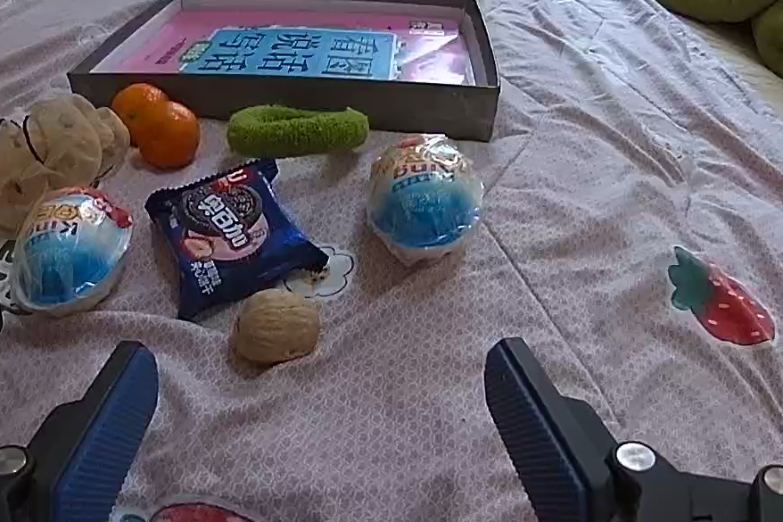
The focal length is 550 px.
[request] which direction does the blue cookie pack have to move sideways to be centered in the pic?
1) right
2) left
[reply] 1)
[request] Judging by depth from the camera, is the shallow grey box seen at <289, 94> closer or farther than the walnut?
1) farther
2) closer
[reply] 1)
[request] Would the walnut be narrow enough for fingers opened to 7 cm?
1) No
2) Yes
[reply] 2)
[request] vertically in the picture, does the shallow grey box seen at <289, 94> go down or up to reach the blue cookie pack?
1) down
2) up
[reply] 1)
